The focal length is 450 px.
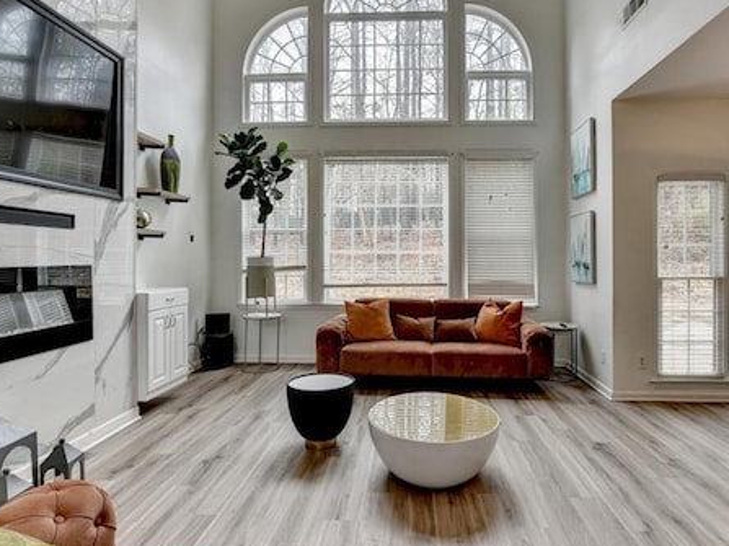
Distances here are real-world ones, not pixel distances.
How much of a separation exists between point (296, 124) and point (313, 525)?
4576mm

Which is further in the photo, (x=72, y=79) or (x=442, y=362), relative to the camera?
(x=442, y=362)

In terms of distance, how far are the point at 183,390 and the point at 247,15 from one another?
14.9ft

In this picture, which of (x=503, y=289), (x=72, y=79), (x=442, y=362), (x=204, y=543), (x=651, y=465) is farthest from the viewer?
(x=503, y=289)

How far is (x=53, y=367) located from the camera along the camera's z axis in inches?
123

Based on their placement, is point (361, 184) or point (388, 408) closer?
point (388, 408)

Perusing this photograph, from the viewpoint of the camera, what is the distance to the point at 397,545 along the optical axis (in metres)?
2.09

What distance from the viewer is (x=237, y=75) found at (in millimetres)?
5771

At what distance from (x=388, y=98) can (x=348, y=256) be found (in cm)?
206

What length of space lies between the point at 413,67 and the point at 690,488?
16.6 feet

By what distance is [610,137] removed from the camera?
3.79 meters

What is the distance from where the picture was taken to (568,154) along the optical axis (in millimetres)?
5035

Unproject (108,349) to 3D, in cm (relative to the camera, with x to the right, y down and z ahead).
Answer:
(-188, 56, 365)

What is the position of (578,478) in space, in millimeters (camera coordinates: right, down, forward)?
(1290, 1229, 2590)

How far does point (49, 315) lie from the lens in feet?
10.2

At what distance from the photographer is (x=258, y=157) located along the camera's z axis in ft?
17.2

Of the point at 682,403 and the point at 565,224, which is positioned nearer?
the point at 682,403

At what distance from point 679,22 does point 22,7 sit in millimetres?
4041

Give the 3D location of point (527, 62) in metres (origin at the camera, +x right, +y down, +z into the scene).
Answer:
(2.05, -2.63, 5.23)

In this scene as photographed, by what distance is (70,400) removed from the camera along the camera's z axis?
129 inches

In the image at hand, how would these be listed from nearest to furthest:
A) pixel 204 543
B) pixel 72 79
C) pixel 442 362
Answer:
1. pixel 204 543
2. pixel 72 79
3. pixel 442 362

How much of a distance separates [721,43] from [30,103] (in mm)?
4327

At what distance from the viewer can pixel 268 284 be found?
16.4 ft
